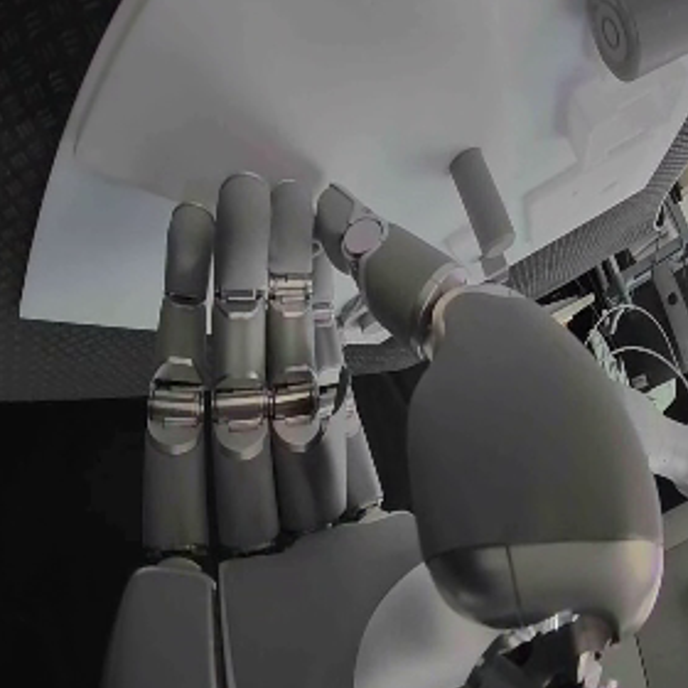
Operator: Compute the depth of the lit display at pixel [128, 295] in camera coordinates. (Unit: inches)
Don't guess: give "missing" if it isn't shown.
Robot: missing
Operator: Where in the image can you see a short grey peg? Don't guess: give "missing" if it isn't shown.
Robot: [475, 195]
